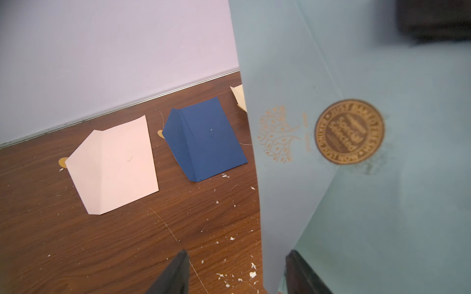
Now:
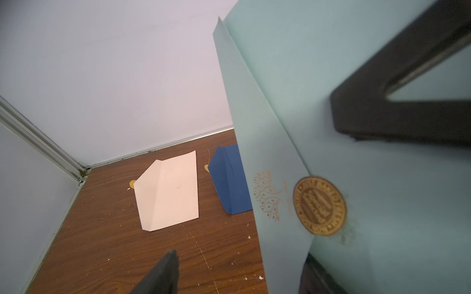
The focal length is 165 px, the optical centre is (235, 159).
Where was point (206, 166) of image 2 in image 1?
[160, 132]
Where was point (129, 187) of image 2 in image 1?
[61, 168]
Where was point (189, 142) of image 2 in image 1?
[136, 106]
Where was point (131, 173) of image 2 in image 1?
[61, 150]
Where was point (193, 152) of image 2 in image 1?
[143, 117]
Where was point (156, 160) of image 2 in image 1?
[94, 131]
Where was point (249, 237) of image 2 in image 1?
[217, 201]
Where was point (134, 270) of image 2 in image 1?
[86, 260]
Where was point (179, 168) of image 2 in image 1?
[126, 138]
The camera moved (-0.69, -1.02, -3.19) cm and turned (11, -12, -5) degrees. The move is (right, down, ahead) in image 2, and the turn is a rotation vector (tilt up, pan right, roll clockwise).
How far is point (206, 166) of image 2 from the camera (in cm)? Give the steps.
Same point in image 1: (160, 132)
Lens distortion: small
Corrected for the turn = (160, 132) rotated by (-11, 12, 5) degrees = (200, 160)
Disparity in x = 200 - 206 = -6 px, too small to triangulate
Estimated depth ~ 40.5 cm
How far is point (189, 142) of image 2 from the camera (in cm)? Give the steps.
Same point in image 1: (136, 106)
Lens distortion: small
Corrected for the turn = (136, 106) rotated by (-11, 12, 5) degrees = (184, 137)
Disparity in x = 184 - 189 = -5 px, too small to triangulate
Estimated depth ~ 56.0 cm
